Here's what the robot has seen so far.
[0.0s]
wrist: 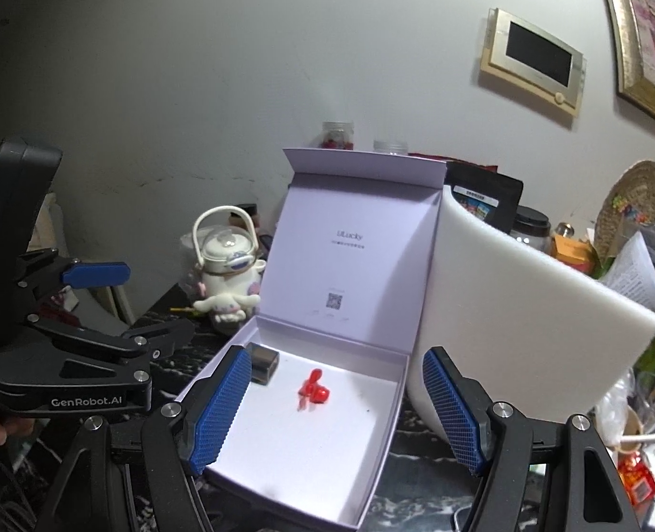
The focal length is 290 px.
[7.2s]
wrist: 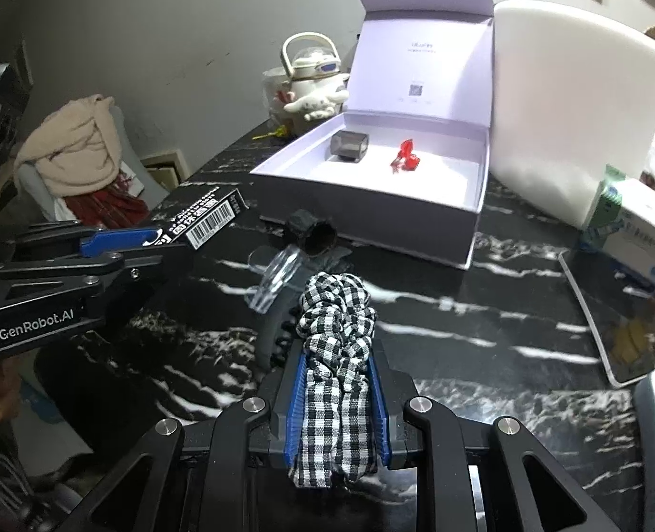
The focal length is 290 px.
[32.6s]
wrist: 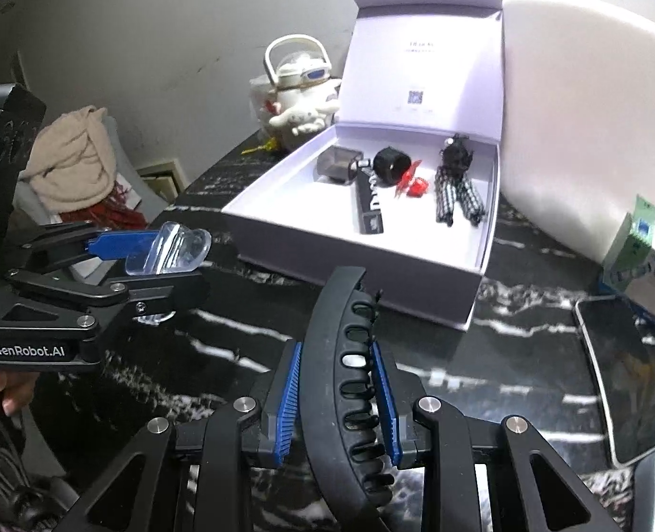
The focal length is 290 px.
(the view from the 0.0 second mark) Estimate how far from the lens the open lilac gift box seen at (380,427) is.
Around 30.6 cm.
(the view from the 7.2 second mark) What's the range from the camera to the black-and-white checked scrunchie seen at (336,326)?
Around 10.9 cm.
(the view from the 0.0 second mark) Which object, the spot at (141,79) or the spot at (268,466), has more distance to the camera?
The spot at (141,79).
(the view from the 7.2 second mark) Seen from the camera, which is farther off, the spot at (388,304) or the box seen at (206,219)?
The spot at (388,304).
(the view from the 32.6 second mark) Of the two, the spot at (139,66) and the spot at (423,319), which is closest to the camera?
The spot at (423,319).
